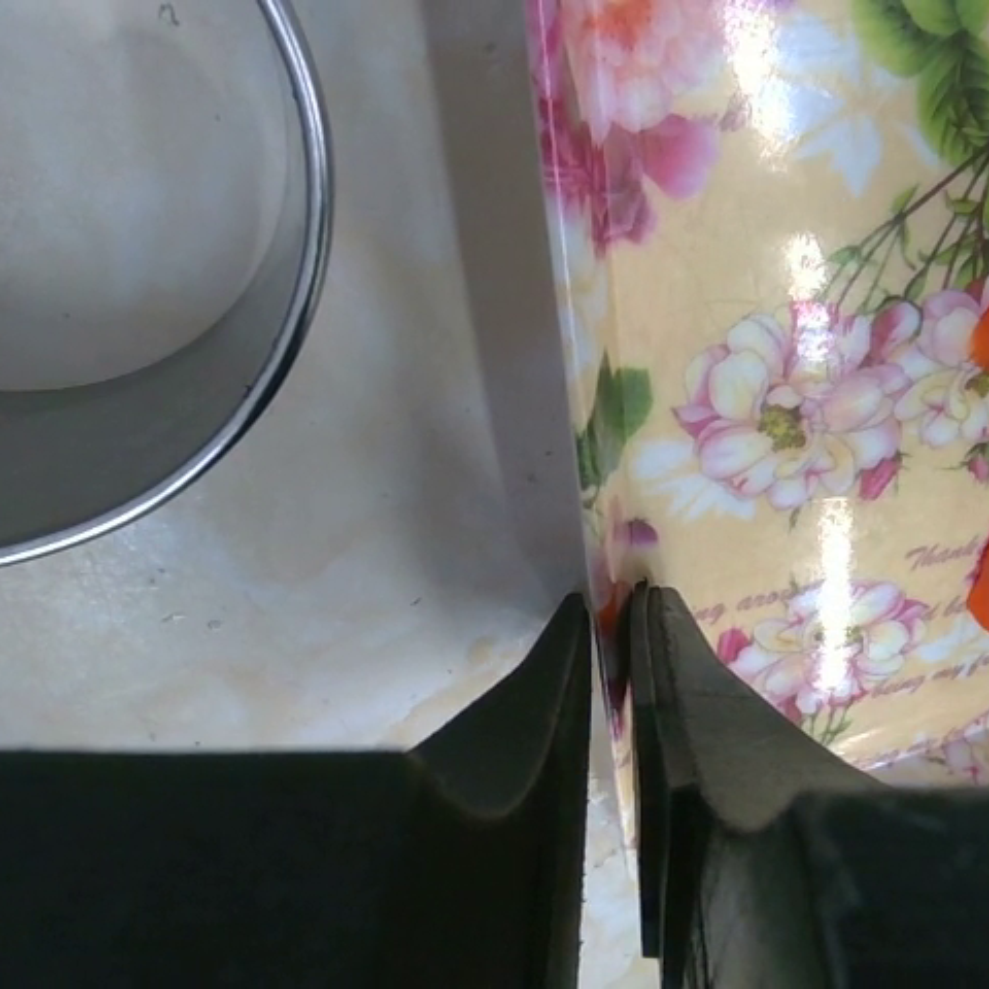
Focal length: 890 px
**Question:** Given the gripper's current pointing direction, how far ahead of the fingertips is the floral tray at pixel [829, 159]? (Unit: metres)
**Answer:** 0.030

**Question:** How far left or right should I steer the arm to line up with the floral tray? (Unit: metres) Use signs: + is right.
**Answer:** 0.028

